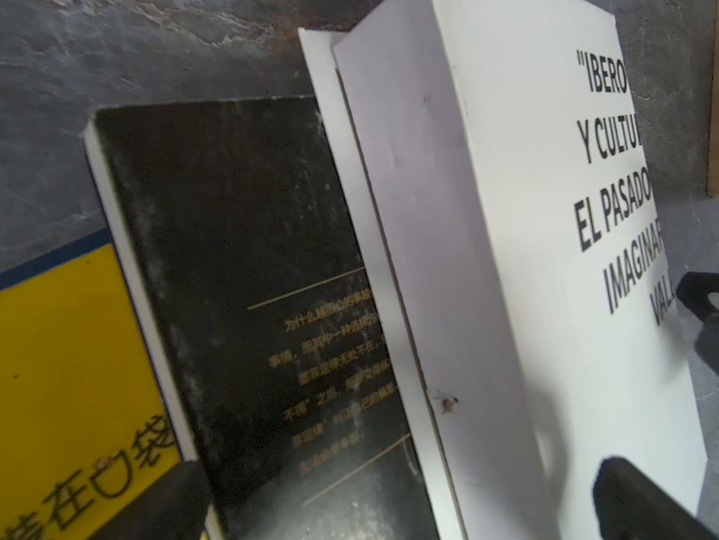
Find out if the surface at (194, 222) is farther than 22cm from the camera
No.
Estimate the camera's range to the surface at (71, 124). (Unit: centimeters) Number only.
12.6
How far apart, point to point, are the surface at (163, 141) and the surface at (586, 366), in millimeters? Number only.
129
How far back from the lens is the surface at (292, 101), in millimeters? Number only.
113
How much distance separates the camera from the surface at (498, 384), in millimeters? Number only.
100
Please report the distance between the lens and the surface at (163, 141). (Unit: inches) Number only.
3.7
